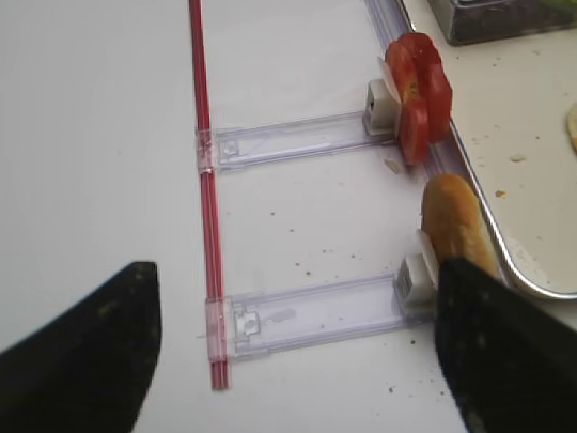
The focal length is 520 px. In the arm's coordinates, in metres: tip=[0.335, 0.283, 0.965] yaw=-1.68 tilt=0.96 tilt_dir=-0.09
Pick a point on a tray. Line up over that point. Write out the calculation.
Tray: at (561, 221)
Going straight down, the gripper lands at: (303, 430)
Offset right in the image ≈ 0.177 m
Offset up in the image ≈ 0.125 m
Image right, in the arm's axes = (cos(yaw), sin(yaw)) = (cos(-1.68), sin(-1.68)) = (-0.109, -0.994)
Image up, in the arm's axes = (-sin(yaw), cos(yaw)) = (0.994, -0.109)
Move = offset right * image right + offset up * image up = 0.177 * (-0.109, -0.994) + 0.125 * (0.994, -0.109) = (0.105, -0.190) m
Goal = tip + move = (0.335, 0.283) + (0.105, -0.190) = (0.440, 0.093) m
Length of the move = sqrt(0.105^2 + (-0.190)^2) = 0.217 m
Lined up before the move (within 0.02 m)? 0.217 >= 0.02, so no
